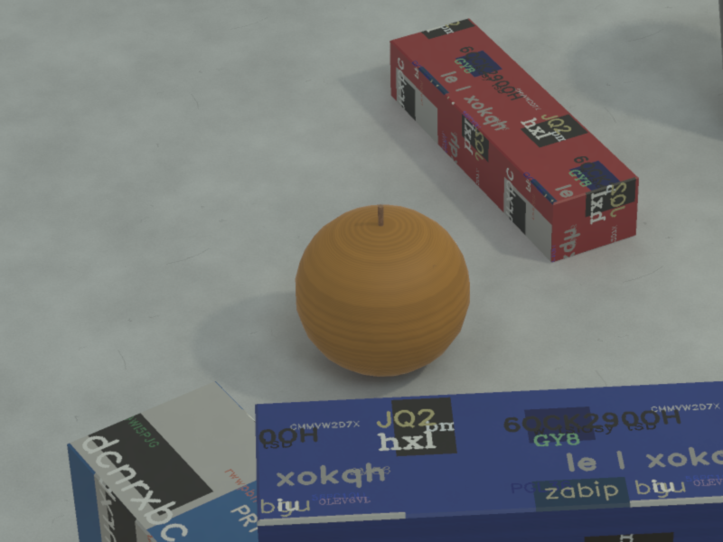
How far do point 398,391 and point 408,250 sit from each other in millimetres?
71

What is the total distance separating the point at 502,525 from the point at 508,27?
29.51 inches

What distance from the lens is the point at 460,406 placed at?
66.9 cm

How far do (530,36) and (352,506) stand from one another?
74.4cm

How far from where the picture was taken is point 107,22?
54.08 inches

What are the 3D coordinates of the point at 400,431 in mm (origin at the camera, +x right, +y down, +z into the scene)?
(11, 43, 662)

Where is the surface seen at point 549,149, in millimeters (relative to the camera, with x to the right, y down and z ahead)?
(92, -60, 1196)

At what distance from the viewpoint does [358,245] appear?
107.6 cm

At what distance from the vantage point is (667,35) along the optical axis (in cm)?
134.7

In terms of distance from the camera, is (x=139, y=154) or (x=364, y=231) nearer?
(x=364, y=231)

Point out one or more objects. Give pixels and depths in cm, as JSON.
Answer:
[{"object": "box", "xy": [514, 140], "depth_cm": 120.3}]

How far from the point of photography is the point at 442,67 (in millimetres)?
1260

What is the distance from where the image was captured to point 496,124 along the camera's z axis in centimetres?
121.6

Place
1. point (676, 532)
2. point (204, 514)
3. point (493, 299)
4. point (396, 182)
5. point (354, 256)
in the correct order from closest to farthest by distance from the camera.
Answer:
point (676, 532), point (204, 514), point (354, 256), point (493, 299), point (396, 182)

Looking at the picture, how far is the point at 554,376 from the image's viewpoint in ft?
3.647

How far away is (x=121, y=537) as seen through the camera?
831 millimetres

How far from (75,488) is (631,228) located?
42.1 cm

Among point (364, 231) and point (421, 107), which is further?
point (421, 107)
